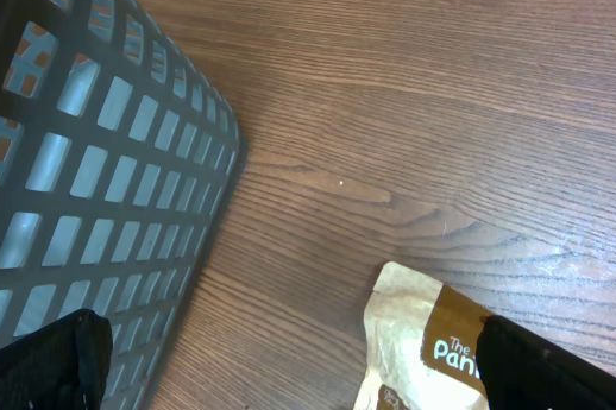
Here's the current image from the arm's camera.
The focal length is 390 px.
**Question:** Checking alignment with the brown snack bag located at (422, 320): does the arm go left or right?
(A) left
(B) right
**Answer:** B

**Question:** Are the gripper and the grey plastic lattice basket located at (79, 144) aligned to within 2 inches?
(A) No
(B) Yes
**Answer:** A

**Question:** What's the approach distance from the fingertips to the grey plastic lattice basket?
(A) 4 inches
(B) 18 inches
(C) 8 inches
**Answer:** A

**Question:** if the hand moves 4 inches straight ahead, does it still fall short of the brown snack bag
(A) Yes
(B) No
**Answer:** A

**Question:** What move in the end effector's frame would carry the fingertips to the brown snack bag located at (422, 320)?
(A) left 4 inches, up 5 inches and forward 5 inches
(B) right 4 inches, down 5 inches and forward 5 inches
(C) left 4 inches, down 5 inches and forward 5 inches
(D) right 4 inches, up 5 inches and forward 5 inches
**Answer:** B

